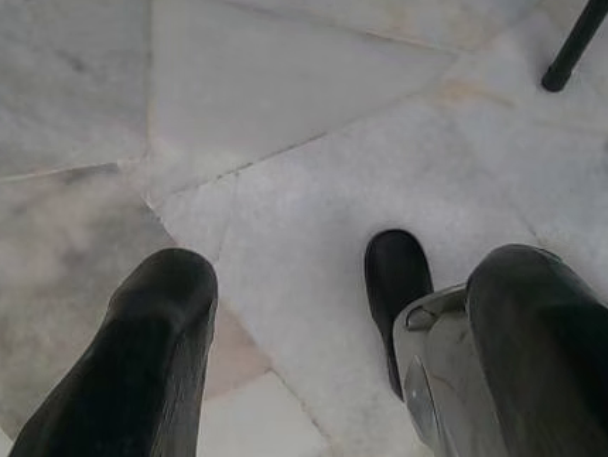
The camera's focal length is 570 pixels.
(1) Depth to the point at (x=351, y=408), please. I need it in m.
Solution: Somewhere near 0.63 m.
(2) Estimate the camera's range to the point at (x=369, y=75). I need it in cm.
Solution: Somewhere near 62 cm.
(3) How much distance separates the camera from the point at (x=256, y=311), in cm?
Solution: That's 64 cm.
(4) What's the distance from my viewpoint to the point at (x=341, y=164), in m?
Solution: 0.63 m, roughly.
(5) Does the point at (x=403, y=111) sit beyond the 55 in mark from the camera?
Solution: no
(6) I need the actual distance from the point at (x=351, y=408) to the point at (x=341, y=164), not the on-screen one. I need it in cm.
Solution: ~27 cm
